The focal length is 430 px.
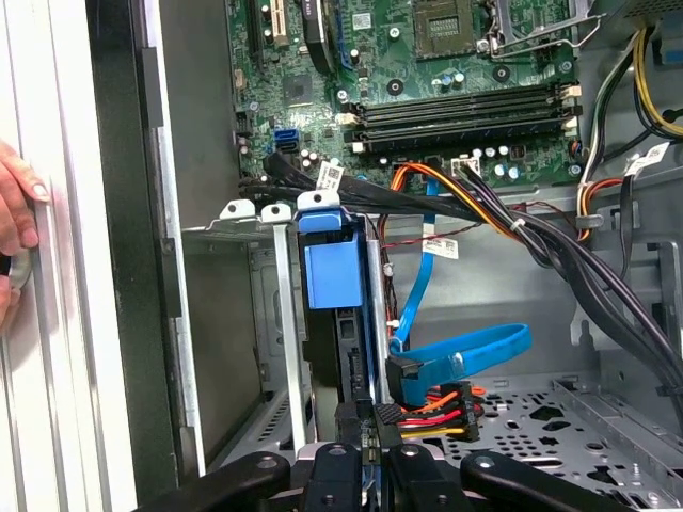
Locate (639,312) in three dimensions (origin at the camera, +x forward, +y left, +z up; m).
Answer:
(0.201, -0.144, -0.025)

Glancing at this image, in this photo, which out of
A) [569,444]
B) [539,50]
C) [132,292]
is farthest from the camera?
[539,50]

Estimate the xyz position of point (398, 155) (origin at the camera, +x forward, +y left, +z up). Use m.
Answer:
(0.301, -0.042, 0.075)

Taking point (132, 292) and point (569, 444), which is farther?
point (569, 444)

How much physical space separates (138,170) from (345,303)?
0.10 m

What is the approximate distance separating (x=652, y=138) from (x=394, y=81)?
0.615 ft

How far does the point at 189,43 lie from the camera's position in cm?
23.9

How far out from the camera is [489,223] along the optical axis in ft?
0.82

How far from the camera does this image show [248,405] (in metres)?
0.29

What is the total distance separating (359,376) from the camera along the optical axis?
0.587ft

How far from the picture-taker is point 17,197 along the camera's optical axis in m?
0.34

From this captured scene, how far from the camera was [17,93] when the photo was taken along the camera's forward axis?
1.181 feet

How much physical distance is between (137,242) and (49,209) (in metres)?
0.26

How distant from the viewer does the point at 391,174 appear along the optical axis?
30.4 centimetres

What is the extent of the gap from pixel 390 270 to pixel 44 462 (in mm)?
352

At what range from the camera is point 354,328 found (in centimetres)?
17.7

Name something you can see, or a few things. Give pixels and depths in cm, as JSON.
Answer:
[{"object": "disk", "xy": [324, 272], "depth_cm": 17.3}]

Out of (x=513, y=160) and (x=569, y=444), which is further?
(x=513, y=160)
